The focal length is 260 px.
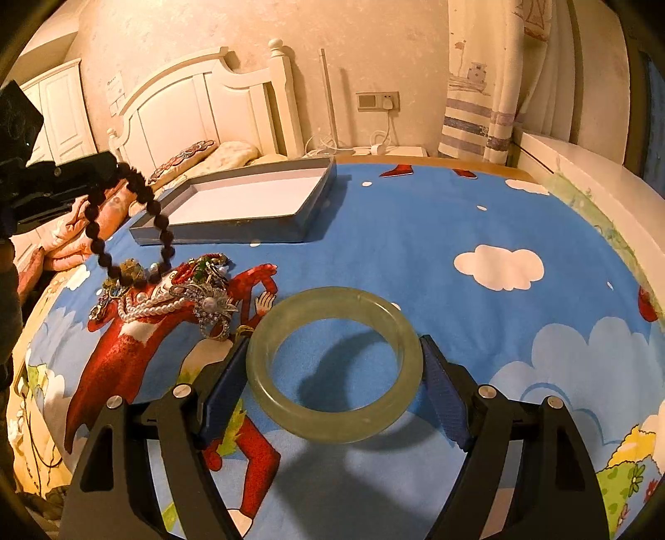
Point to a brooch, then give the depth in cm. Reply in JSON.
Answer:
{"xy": [214, 310], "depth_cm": 16.9}

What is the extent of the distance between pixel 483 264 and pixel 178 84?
5.023 ft

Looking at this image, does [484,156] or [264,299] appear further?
[484,156]

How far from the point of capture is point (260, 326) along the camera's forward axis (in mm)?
113

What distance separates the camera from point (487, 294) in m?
0.167

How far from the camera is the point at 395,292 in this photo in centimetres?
18.4

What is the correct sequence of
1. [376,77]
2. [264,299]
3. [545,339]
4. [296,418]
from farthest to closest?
1. [376,77]
2. [264,299]
3. [545,339]
4. [296,418]

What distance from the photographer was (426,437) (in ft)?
0.349

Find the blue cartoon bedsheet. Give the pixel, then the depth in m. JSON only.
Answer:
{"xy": [457, 216], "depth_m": 0.247}

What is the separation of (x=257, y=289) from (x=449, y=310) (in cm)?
15.0

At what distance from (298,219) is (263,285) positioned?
70 mm

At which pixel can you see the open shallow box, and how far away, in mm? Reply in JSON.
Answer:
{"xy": [249, 204], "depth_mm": 331}

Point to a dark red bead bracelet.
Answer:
(124, 224)

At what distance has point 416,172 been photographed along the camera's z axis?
0.343 meters

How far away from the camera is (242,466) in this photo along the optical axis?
10.4cm

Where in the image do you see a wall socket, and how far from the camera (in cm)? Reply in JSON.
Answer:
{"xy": [378, 100], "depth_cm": 86.4}

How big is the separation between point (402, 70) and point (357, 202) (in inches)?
34.71

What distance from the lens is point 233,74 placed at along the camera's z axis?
2.722 feet

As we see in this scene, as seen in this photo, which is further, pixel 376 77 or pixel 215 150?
pixel 215 150

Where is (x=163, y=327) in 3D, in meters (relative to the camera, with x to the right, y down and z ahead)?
(-0.150, 0.047, 0.185)

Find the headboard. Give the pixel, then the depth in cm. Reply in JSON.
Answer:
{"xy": [199, 96], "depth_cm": 92.6}

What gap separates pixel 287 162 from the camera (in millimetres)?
363

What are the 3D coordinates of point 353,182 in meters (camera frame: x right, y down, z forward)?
(0.027, -0.127, 0.337)
